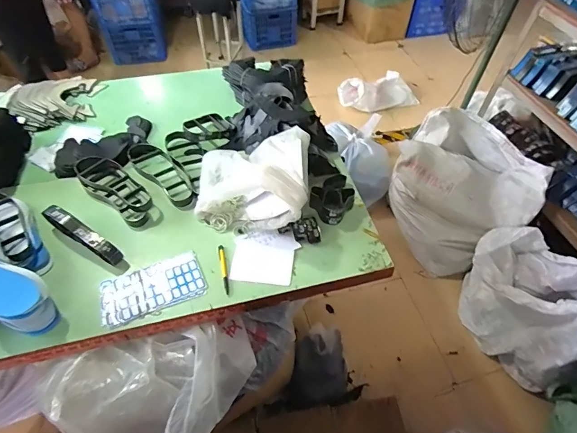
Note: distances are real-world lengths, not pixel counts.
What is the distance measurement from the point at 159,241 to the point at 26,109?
673 millimetres

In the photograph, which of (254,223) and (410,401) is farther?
(410,401)

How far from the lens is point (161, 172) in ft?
3.560

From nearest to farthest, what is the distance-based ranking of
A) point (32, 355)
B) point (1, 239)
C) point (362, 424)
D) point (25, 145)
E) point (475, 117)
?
point (32, 355)
point (1, 239)
point (25, 145)
point (362, 424)
point (475, 117)

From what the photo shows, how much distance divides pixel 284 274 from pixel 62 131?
34.61 inches

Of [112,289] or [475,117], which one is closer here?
[112,289]

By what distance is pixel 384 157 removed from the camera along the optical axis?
1930 mm

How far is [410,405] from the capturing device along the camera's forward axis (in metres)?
1.383

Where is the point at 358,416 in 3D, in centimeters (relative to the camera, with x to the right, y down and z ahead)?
(24.1, 69.1, 124.2)

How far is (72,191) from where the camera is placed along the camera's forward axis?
101.6cm

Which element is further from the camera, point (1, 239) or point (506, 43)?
point (506, 43)

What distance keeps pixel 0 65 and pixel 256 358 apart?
7.549ft

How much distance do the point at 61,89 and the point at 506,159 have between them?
68.95 inches

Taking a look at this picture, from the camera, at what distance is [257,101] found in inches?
46.66

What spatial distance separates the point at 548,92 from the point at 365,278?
1.128m

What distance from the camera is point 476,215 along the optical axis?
1485 mm

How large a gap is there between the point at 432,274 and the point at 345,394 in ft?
2.281

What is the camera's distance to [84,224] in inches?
34.90

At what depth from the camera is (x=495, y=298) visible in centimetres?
145.0

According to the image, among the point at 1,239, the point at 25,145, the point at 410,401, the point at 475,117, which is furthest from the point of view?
the point at 475,117

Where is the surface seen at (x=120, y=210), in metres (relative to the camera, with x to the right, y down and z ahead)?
(-0.460, -0.017, 0.989)

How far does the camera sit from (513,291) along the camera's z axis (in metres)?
1.320

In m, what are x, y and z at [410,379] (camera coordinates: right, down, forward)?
(0.496, 0.658, 1.449)
